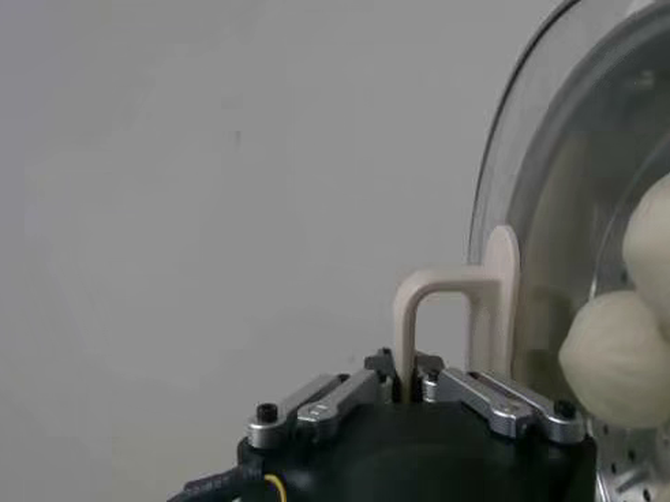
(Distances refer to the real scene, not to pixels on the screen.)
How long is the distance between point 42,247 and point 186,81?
23.9 cm

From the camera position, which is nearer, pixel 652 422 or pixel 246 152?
pixel 652 422

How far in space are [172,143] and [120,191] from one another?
77 mm

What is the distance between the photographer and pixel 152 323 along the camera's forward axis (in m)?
0.507

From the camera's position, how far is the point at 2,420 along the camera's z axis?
0.528 m

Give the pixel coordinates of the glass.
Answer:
[545,191]

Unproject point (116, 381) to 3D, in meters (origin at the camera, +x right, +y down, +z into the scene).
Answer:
(-0.238, 0.143, 0.514)

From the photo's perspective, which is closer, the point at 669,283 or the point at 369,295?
the point at 669,283

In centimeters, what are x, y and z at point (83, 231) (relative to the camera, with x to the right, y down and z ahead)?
(-27.0, -2.1, 51.1)

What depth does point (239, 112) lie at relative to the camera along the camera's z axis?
19.19 inches

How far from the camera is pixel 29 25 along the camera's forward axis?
1.648 ft

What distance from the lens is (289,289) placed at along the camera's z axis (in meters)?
0.493

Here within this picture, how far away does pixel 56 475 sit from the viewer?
524mm

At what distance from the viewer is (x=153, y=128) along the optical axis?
49.9 centimetres

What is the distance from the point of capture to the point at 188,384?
506 millimetres

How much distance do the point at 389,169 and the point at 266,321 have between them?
0.691ft

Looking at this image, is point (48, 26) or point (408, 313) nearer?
point (408, 313)
